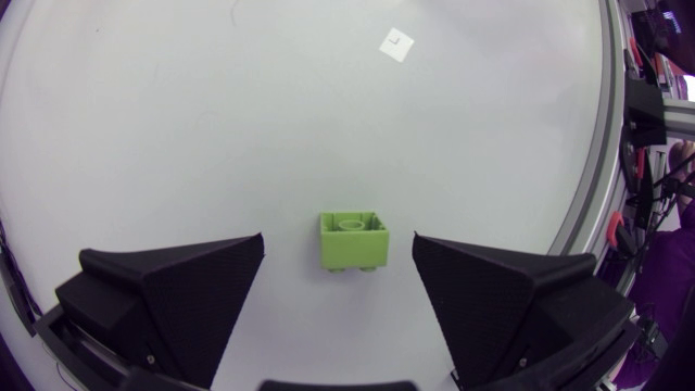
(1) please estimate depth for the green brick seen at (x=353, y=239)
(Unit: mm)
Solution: I'd say 108 millimetres.
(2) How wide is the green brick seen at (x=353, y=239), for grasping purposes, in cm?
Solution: About 3.1 centimetres across.
